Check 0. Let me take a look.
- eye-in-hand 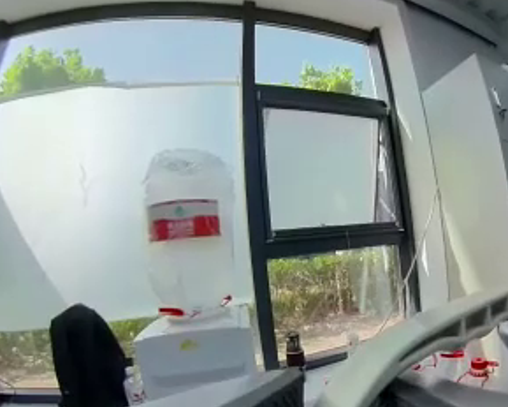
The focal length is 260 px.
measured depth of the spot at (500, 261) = 78 centimeters
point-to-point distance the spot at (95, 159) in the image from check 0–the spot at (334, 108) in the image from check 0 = 134 centimeters
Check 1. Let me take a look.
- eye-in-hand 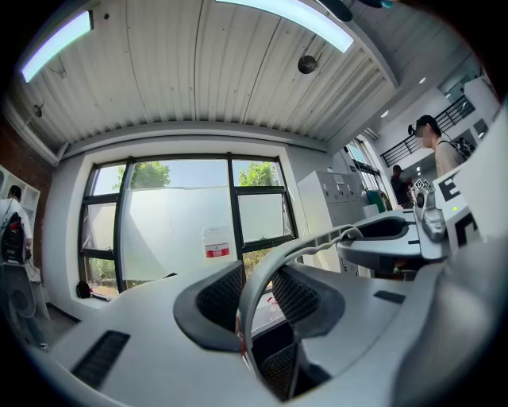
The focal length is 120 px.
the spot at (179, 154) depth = 166 centimeters
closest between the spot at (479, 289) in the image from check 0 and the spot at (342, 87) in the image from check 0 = the spot at (479, 289) in the image from check 0
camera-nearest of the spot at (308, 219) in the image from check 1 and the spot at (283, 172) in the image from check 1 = the spot at (308, 219) in the image from check 1
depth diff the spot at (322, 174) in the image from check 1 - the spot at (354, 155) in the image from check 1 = -209 centimeters
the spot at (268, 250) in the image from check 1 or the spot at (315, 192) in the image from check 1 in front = the spot at (315, 192) in the image from check 1
